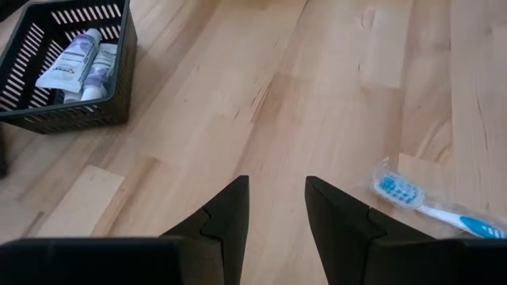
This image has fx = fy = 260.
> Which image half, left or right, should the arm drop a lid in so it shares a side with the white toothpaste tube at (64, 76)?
left
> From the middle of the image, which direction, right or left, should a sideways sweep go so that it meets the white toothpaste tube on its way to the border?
left
